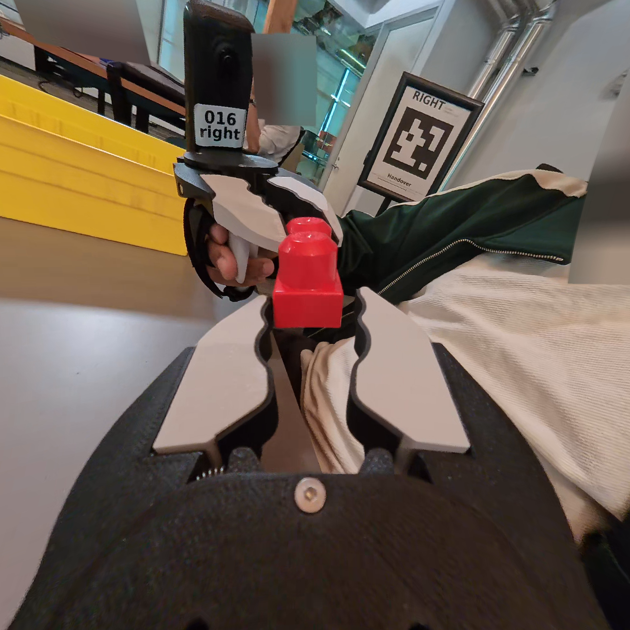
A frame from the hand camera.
From the viewpoint of this photo, the point at <279, 157> is 187.2 cm away.
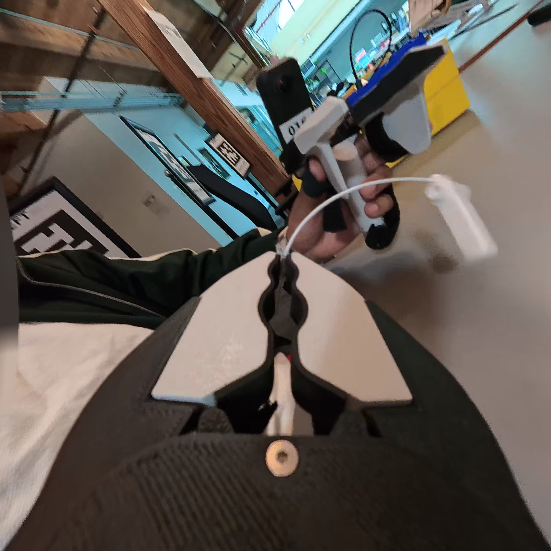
From the viewpoint of this photo, the point at <128, 106> is 441.7 cm away.
